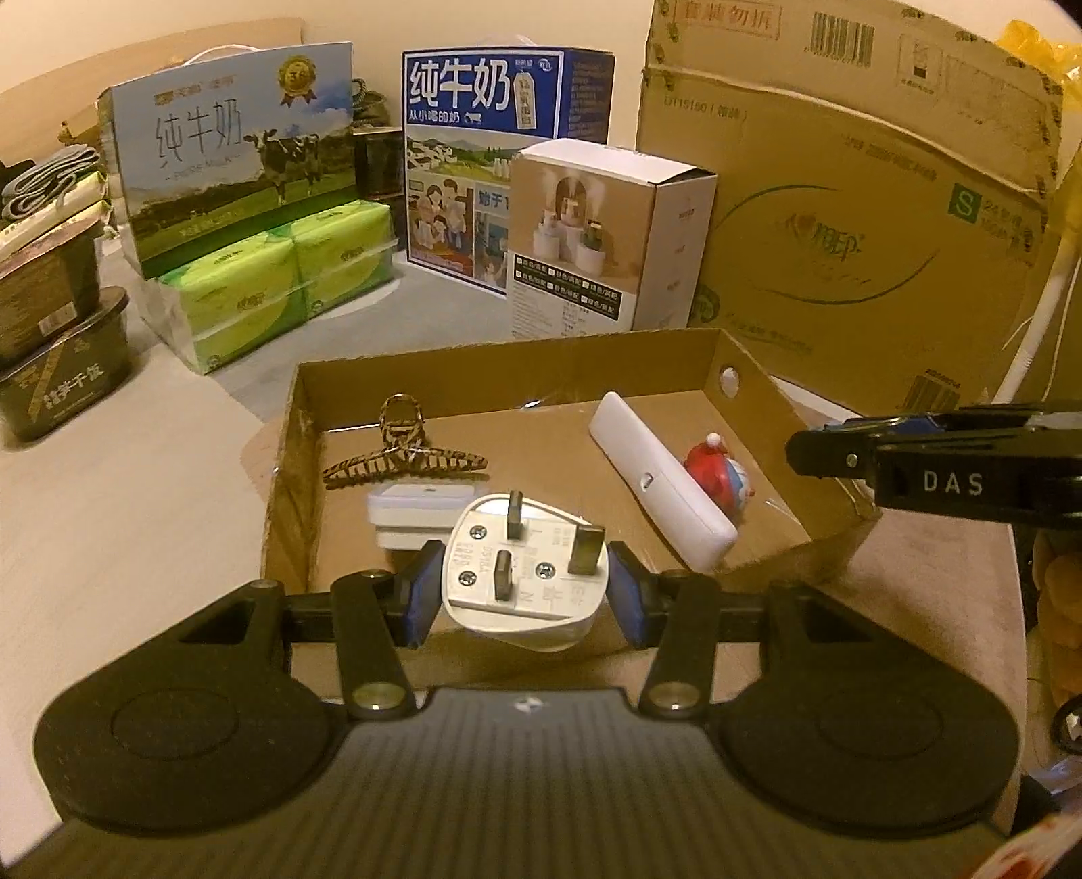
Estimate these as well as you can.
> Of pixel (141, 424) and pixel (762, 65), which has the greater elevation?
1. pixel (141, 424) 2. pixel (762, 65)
2. pixel (762, 65)
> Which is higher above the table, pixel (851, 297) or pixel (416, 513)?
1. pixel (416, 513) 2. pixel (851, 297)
2. pixel (851, 297)
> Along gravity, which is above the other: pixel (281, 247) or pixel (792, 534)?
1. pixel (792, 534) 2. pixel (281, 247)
2. pixel (281, 247)
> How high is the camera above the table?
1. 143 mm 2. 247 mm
2. 247 mm
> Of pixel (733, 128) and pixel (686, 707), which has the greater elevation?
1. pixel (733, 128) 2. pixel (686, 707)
1. pixel (733, 128)
